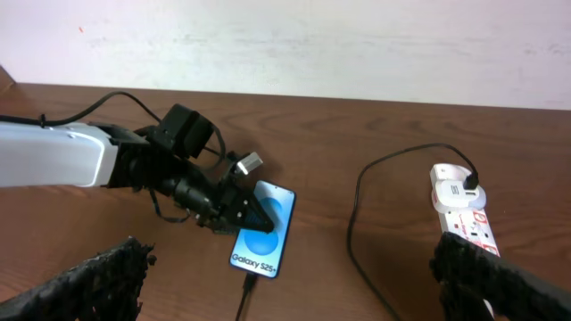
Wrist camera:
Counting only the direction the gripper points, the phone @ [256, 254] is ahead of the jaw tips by 276 millimetres.
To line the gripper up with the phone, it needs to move 43 millimetres to the left.
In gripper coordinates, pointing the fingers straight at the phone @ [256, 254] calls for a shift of 43 millimetres to the left and 251 millimetres down.
